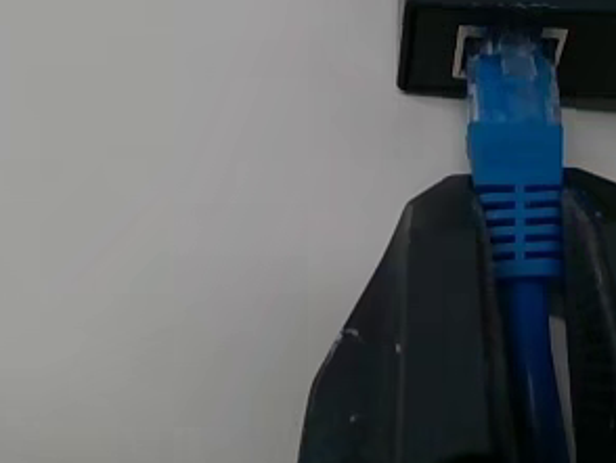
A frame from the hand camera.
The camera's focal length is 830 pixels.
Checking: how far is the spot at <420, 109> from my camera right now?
Approximately 11.7 cm.
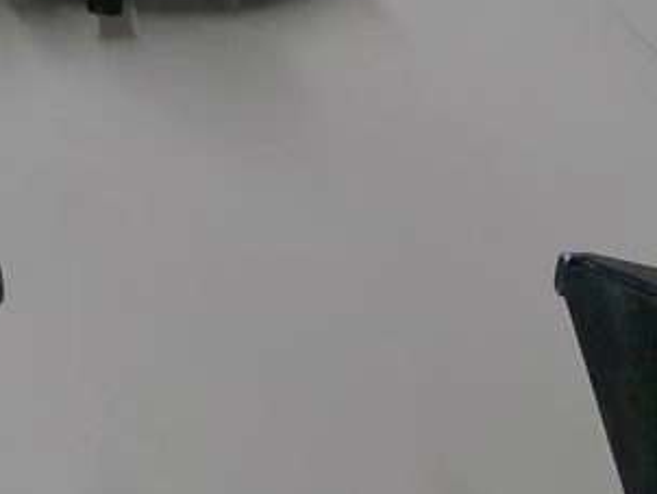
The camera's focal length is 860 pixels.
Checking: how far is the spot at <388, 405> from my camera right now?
Approximately 21.9 cm.
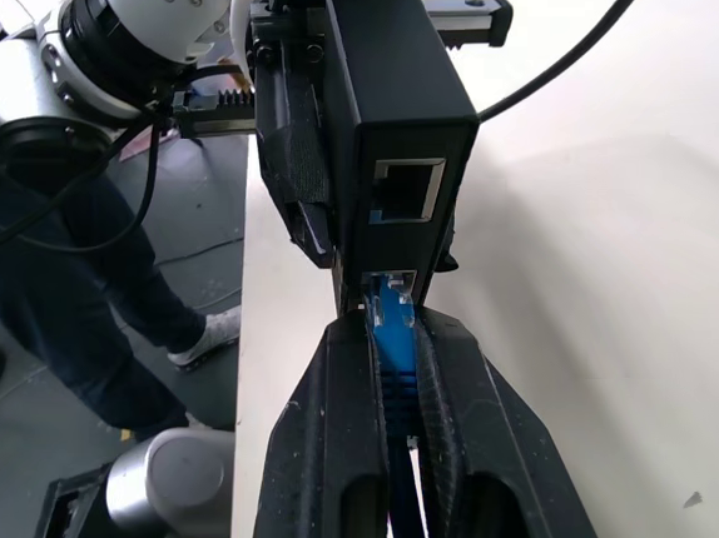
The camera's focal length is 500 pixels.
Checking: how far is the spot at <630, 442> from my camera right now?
Approximately 17.1 cm.
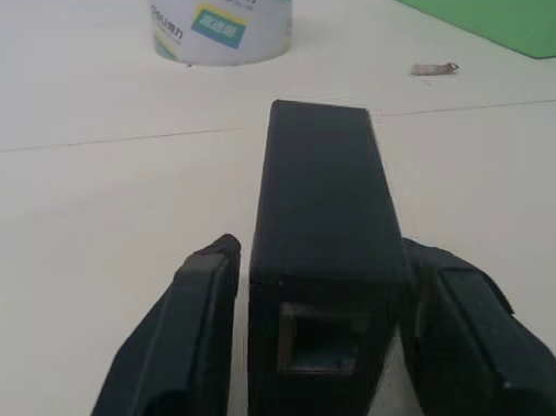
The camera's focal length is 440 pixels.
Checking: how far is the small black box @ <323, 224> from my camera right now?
Approximately 7.5 cm.
